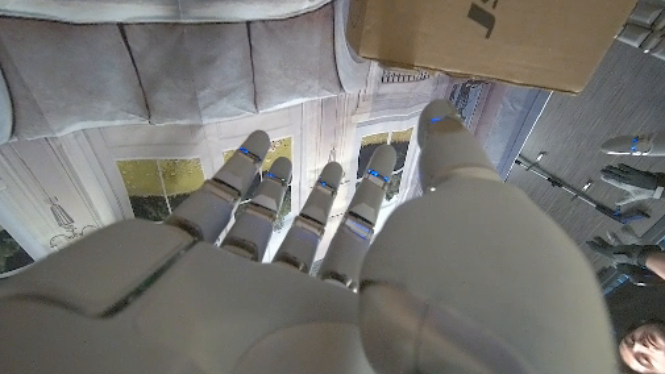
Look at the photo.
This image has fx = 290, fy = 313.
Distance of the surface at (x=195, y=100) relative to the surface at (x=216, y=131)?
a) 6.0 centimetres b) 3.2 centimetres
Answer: a
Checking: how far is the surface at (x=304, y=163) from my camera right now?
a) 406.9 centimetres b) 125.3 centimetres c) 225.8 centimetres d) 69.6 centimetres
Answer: d
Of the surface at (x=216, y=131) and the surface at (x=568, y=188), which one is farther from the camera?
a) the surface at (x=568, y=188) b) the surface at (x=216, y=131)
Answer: a
